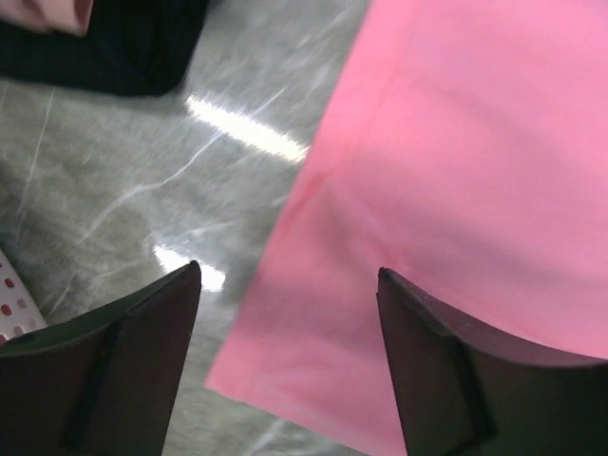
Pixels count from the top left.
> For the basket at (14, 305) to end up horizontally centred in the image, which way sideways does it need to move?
Right
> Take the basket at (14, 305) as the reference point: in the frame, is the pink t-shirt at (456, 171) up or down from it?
Up
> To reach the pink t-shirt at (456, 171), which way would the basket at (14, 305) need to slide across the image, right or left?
Right
